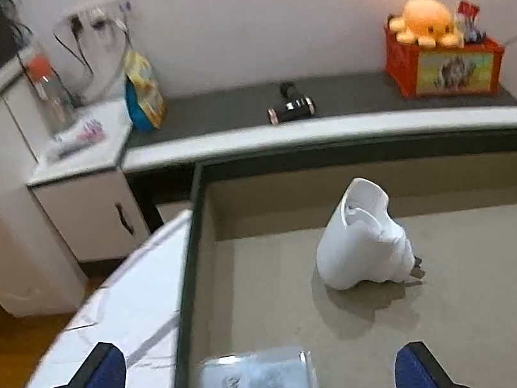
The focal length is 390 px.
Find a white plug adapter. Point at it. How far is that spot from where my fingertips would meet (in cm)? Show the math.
Where the fingertips would meet: pixel (255, 342), depth ≈ 13.1 cm
White plug adapter: pixel (365, 242), depth ≈ 21.6 cm
Forward = object depth - fingertip depth = 21.6 - 13.1 = 8.5 cm
Right of the fingertips ≈ 6.2 cm
Down from the fingertips ≈ -3.4 cm
Total distance = √(forward² + right² + down²) = √(8.5² + 6.2² + (-3.4)²) = 11.1 cm
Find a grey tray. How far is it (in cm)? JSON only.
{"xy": [457, 331], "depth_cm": 21.4}
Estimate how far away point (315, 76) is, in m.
1.17
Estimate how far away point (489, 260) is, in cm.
24.4
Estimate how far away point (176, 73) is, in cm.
116.1
